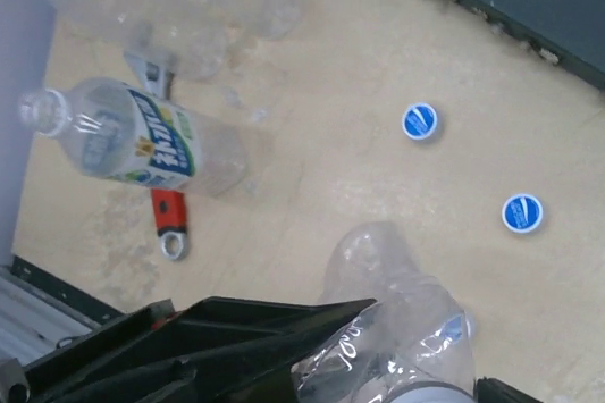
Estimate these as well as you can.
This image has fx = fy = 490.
Query: In OpenGL-style texture coordinates with v = 0 at the bottom of the image, which has the smaller v, the red-handled wrench at (173, 238) or the labelled bottle at (135, 141)?
Result: the red-handled wrench
Query: Scanning the image left to right, which of the red-handled wrench at (173, 238) or the blue cap at (523, 212) would the arm reach last?
Result: the blue cap
Query: If you edit the photo so the blue cap at (523, 212) and the red-handled wrench at (173, 238) trade places, would the red-handled wrench at (173, 238) then be on the right or left of the blue cap at (523, 212)?
Result: right
Query: Suppose someone insists the labelled bottle at (135, 141) is not closer to the camera than the red-handled wrench at (173, 238). Are they wrong or right?
Result: wrong
Query: Turn the image a quarter turn counterclockwise. Which of the labelled bottle at (135, 141) or the red-handled wrench at (173, 238) would then be further right?
Result: the red-handled wrench
